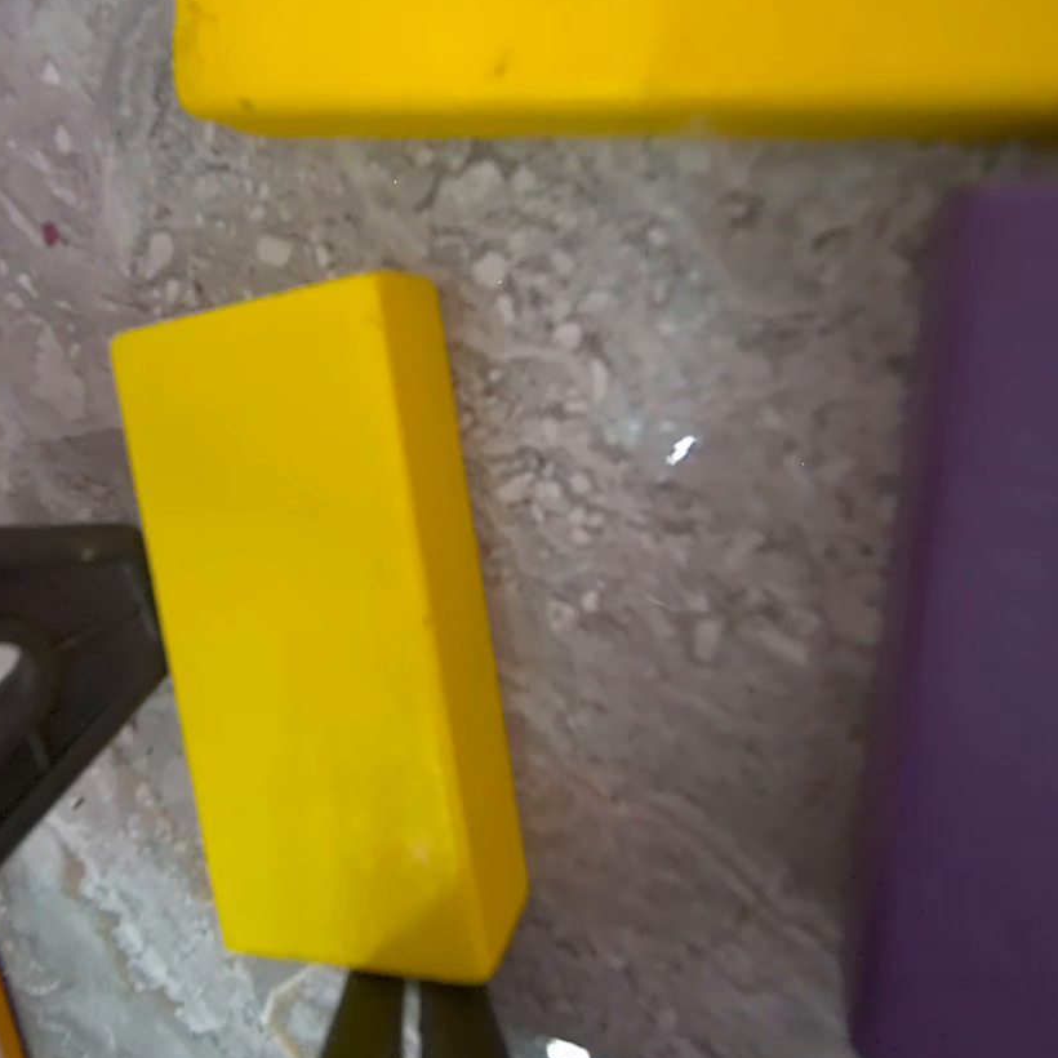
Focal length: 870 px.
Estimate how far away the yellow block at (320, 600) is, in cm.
7.5
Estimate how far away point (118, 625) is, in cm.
8.9
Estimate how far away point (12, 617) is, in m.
0.083
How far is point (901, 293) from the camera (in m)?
0.070
